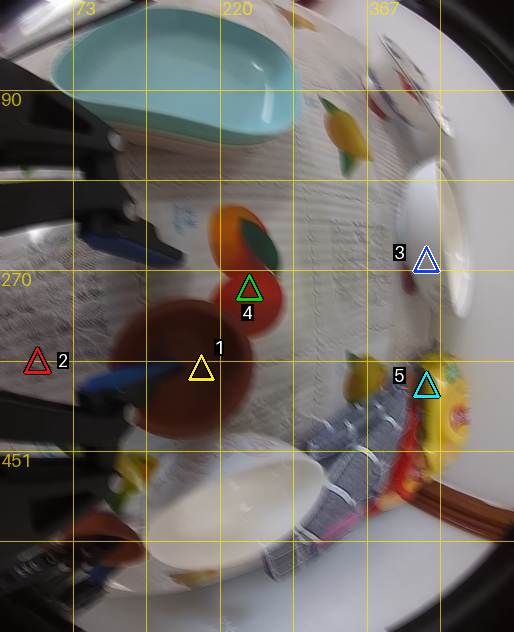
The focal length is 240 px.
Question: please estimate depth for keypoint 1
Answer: 12.7 cm

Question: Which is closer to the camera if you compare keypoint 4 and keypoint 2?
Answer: keypoint 2

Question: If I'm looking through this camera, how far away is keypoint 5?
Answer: 25.2 cm

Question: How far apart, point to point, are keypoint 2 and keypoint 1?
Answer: 9.6 cm

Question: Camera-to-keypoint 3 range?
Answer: 18.3 cm

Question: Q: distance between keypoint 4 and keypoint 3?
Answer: 18.4 cm

